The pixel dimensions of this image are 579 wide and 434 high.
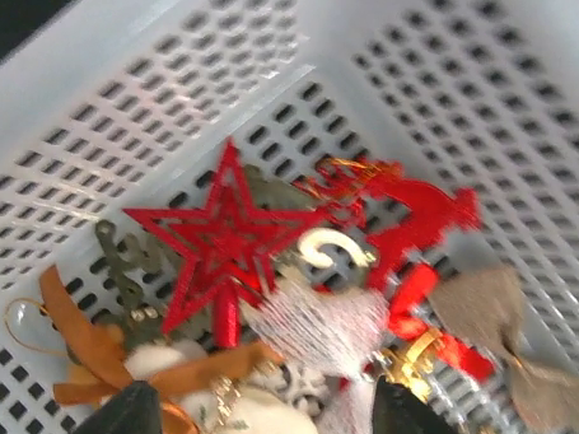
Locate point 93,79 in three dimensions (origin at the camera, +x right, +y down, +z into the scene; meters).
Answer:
(-0.052, -0.036, 0.131)

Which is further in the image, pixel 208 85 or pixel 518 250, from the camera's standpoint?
pixel 518 250

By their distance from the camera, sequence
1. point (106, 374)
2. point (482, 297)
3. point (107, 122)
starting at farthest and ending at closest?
1. point (482, 297)
2. point (106, 374)
3. point (107, 122)

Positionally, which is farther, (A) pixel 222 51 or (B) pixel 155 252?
(B) pixel 155 252

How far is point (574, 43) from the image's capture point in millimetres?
144

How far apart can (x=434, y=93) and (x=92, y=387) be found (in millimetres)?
186

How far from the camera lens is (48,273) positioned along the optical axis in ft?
0.71

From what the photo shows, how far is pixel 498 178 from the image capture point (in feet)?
0.67

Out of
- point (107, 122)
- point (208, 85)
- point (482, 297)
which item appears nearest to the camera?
point (107, 122)

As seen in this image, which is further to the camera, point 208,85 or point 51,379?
point 51,379

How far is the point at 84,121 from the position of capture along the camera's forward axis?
0.475ft

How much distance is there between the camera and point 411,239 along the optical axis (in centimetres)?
23.0

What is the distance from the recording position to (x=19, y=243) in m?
0.18

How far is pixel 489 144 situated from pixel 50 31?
154 millimetres

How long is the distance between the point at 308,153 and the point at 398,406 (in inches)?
6.63

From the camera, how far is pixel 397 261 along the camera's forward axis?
0.766 feet

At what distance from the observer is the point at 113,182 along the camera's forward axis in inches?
7.79

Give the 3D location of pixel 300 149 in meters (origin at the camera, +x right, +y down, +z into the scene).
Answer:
(0.005, -0.031, 0.235)

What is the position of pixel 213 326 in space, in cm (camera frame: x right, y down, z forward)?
(-3.5, 5.1, 22.8)

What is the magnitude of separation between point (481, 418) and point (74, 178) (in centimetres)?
23.1

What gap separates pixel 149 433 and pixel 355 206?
6.47 inches

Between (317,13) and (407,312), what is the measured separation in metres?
0.14

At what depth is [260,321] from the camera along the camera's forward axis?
224 mm
